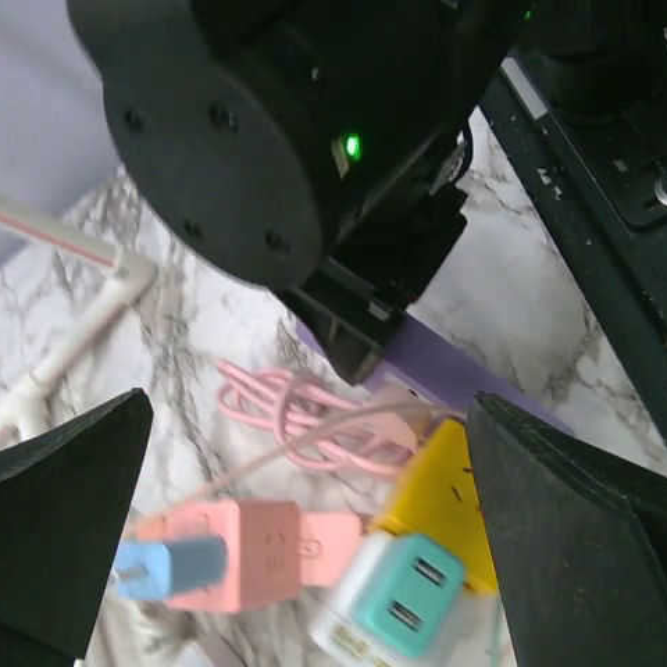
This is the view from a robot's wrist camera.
The real-world width of the teal USB block at (407, 598) is close to 0.031 metres.
By my estimate, the yellow cube socket at (435, 503) is 0.243 metres from the camera.
The actual distance between the teal USB block at (407, 598) and the yellow cube socket at (435, 503) is close to 0.046 metres.
The range from the camera to the teal USB block at (407, 598) is 0.210 metres.
